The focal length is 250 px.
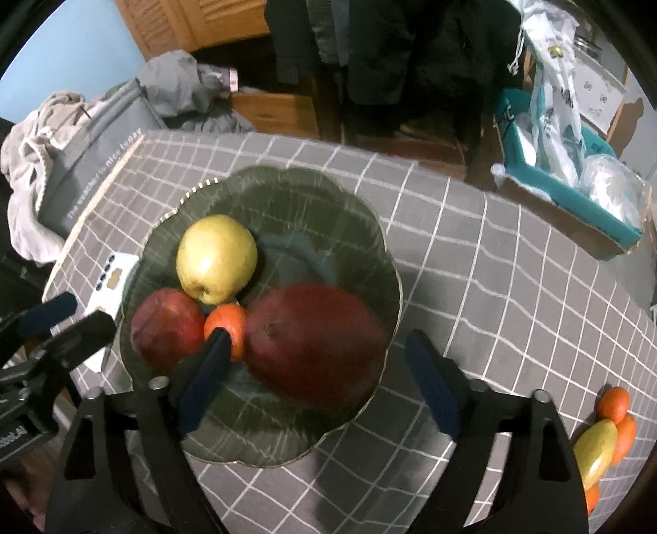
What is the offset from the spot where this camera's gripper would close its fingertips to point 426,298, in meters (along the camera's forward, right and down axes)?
(0.049, 0.080, -0.012)

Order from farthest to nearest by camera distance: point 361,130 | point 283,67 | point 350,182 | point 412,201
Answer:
point 361,130
point 283,67
point 350,182
point 412,201

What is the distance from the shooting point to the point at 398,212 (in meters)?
0.215

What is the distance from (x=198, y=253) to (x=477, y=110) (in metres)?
0.539

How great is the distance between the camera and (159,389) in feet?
0.206

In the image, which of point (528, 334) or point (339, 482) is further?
point (528, 334)

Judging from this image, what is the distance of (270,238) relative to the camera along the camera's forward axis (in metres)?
0.234

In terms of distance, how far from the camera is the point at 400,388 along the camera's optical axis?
15.1 centimetres

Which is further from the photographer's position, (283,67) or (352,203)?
(283,67)

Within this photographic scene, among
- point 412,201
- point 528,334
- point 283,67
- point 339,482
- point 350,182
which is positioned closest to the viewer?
point 339,482

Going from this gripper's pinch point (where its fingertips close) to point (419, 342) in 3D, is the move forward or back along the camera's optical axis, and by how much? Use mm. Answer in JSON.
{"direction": "back", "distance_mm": 35}

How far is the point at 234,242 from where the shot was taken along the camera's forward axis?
19.0 cm

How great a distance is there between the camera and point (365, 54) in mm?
295

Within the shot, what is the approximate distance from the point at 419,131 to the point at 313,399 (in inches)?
28.42

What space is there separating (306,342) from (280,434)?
10.0cm

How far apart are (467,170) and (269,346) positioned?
22.64 inches

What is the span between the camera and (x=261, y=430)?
0.169 m

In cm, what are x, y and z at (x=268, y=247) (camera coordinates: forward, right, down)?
(23.4, -4.6, -1.7)

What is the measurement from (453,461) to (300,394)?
3.92 inches

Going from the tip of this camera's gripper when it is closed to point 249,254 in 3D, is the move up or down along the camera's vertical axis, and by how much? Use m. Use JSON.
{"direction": "up", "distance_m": 0.045}

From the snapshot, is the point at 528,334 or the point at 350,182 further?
the point at 350,182

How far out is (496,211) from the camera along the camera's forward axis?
187mm

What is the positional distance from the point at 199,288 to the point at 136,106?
453mm

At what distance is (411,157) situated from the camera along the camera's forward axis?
552 millimetres

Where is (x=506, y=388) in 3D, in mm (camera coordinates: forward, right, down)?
(137, 145, 94)

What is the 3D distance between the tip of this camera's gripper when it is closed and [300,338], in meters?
0.010

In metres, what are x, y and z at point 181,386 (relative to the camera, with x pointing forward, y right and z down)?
(0.067, -0.044, 0.039)
